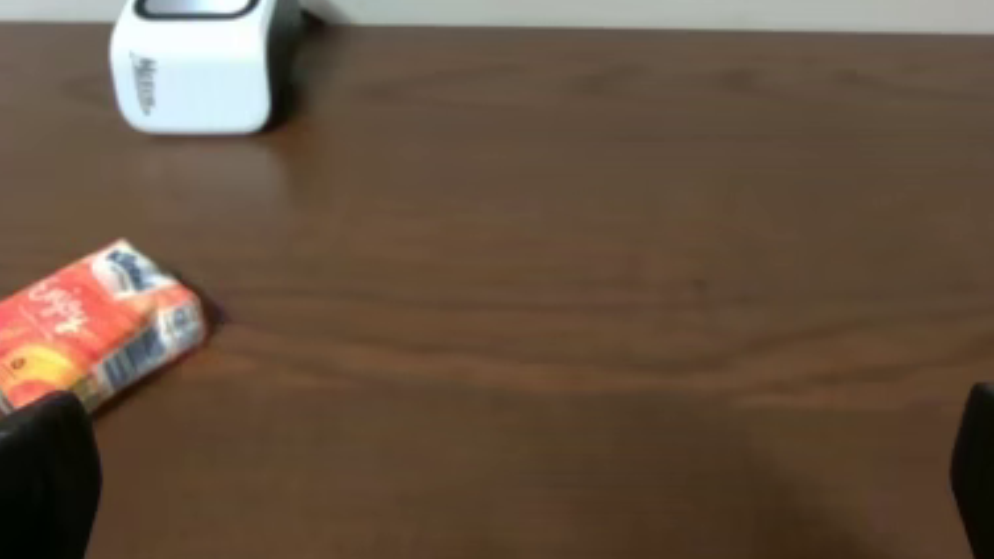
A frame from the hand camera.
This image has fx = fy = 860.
Laterally, the package lies away from the gripper tips by 0.15 meters to the left.
